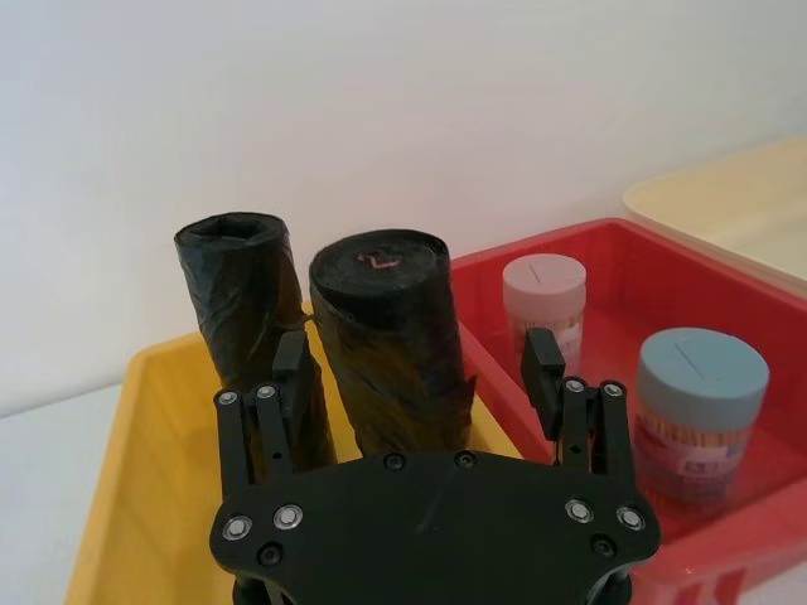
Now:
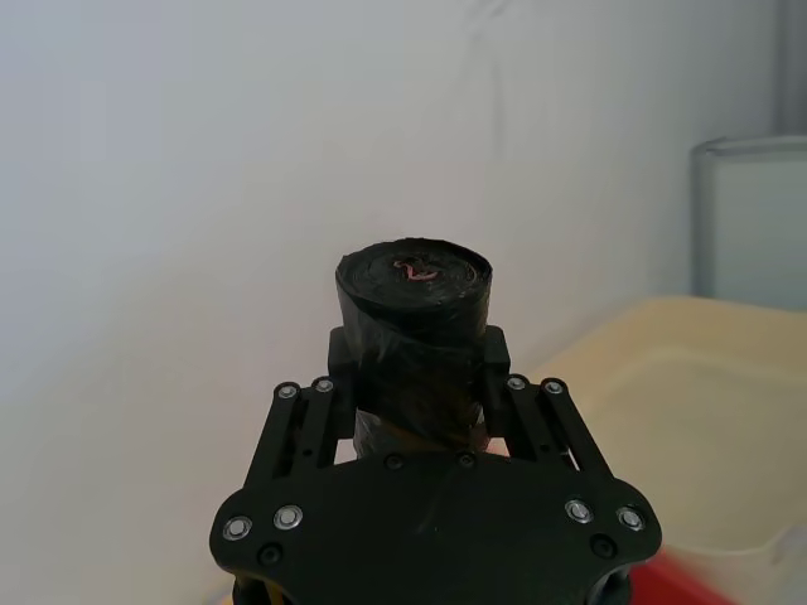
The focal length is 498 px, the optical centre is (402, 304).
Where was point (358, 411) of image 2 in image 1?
moved
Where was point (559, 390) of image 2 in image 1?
on the gripper
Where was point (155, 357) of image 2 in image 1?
[304, 36]
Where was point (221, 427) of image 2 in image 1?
[357, 139]
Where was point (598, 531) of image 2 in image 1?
on the gripper
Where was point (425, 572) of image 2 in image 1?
on the gripper
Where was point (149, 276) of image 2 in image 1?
out of view
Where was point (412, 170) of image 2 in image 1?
out of view
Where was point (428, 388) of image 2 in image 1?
moved
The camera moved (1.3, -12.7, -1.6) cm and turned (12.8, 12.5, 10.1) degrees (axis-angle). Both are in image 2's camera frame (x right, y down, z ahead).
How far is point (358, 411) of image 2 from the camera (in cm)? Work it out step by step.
Match in image 1: it moved, so can't triangulate
Depth ≈ 16.4 cm
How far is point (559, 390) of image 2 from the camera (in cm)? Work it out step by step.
Match in image 1: it moves with the camera, so can't triangulate
Depth ≈ 15.4 cm
